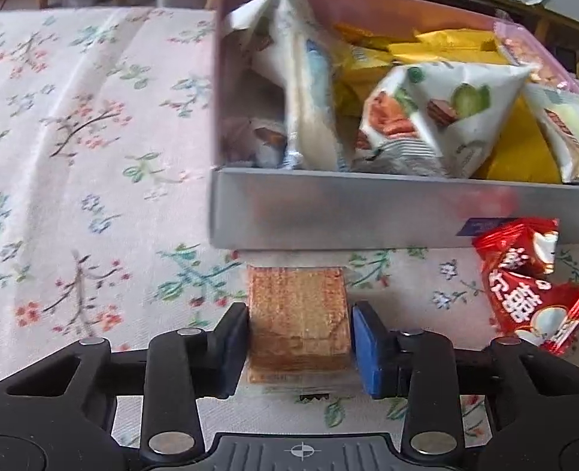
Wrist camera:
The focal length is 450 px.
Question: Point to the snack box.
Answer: 424,210

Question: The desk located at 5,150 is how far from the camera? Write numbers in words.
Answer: Twenty-one centimetres.

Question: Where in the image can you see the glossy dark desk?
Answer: No glossy dark desk in this image.

